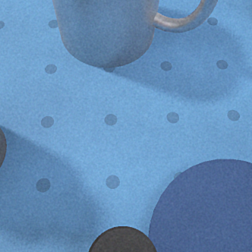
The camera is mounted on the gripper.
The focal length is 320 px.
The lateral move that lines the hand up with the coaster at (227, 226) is 6.5 cm right.
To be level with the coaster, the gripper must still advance 8.3 cm.
